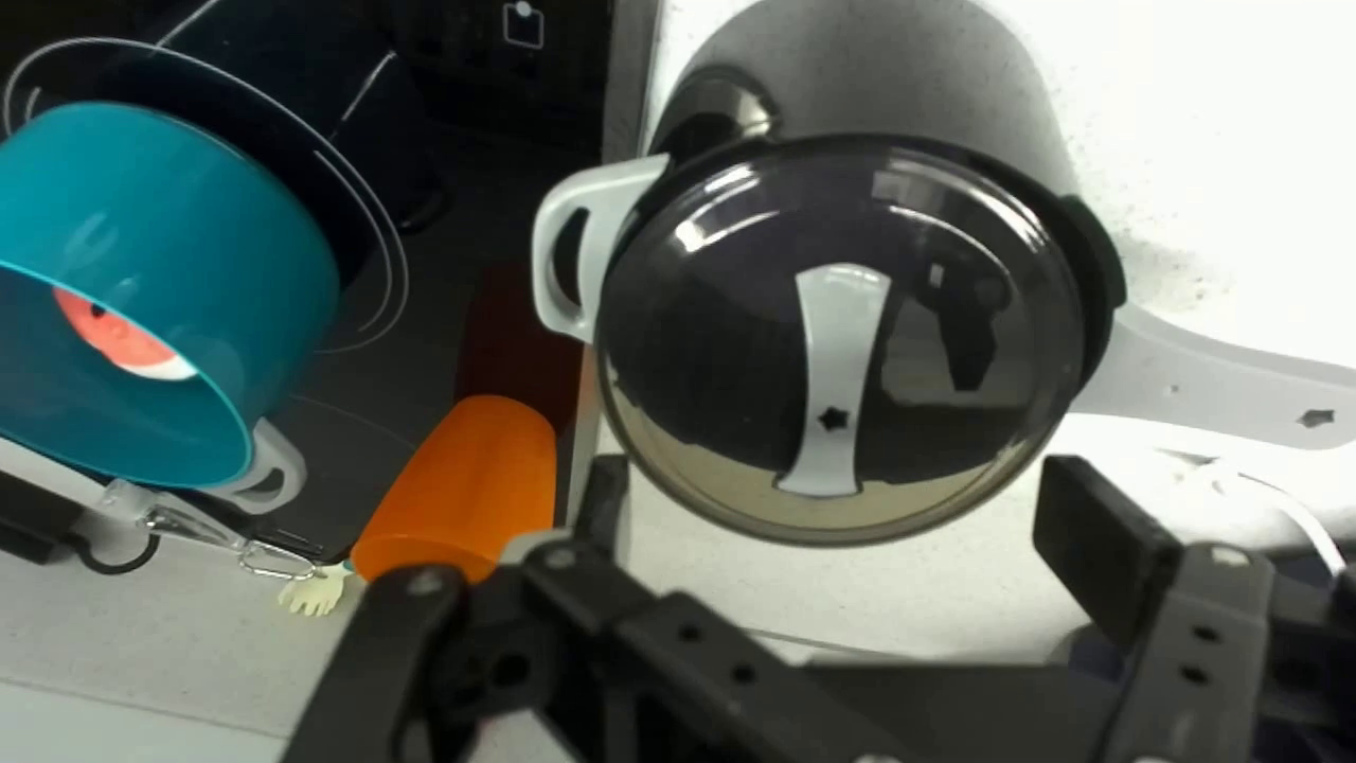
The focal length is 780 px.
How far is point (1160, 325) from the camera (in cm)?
17.8
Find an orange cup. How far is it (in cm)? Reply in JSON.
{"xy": [468, 499], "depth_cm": 30.3}
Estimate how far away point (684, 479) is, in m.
0.21
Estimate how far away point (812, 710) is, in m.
0.08
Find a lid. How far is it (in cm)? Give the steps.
Location: (840, 390)
Endpoints: (602, 377), (1078, 305)
Size in the image = sqrt((1078 - 602)^2 + (377 - 305)^2) = 481 px
True size ≈ 10.6 cm
Depth = focal length * true size / size in the image = 780 * 10.6 / 481 = 17.2 cm
